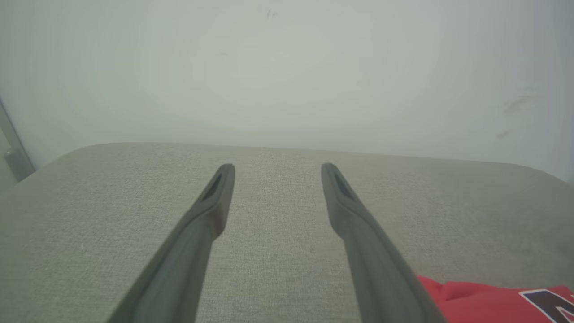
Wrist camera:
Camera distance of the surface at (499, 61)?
Close to 55.9 cm.
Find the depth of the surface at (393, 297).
It's roughly 5.1 cm from the lens.
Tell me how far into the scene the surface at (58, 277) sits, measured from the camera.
The camera is 19.6 cm from the surface at (58, 277).
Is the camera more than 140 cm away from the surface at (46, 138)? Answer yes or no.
no
